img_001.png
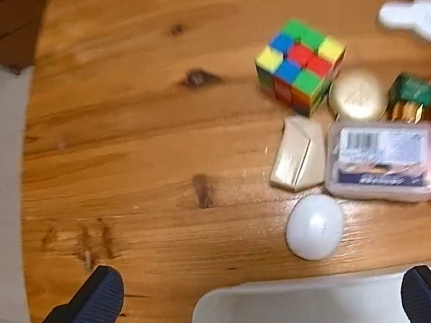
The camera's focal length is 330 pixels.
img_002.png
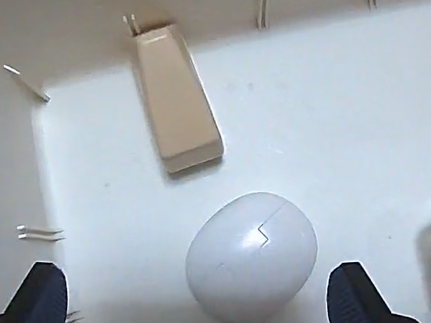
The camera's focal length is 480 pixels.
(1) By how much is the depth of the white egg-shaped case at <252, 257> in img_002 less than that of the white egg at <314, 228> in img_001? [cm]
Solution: 7.5
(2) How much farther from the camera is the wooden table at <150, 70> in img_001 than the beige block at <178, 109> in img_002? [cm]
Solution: 14.4
